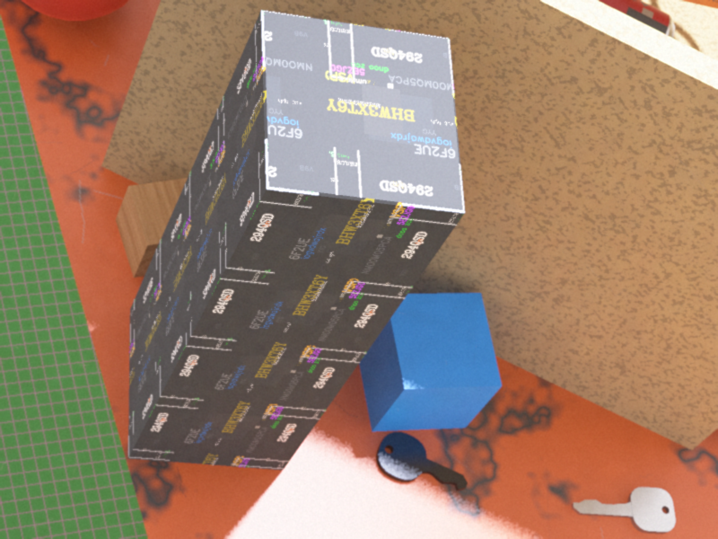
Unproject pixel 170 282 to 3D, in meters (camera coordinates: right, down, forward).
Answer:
(-0.073, 0.005, 0.710)

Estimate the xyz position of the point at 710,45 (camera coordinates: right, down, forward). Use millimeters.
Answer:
(186, -118, 969)

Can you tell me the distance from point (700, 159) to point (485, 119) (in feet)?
0.276

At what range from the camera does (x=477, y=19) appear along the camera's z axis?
0.667 meters

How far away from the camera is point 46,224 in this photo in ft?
5.381

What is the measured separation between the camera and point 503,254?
77.5cm

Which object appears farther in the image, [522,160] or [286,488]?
[286,488]

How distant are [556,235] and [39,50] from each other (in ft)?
0.851

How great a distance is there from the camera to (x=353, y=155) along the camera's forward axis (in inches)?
23.26

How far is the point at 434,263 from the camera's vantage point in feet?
2.613

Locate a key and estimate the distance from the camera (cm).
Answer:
(413,461), 79.4 cm

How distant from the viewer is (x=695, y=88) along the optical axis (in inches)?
25.94

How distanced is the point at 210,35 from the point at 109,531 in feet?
2.844

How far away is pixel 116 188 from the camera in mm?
818

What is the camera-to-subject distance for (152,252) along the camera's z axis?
0.783m

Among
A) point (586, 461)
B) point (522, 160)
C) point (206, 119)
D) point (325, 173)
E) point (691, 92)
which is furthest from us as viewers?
point (586, 461)

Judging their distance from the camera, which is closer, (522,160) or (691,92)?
(691,92)

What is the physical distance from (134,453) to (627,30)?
0.266 metres
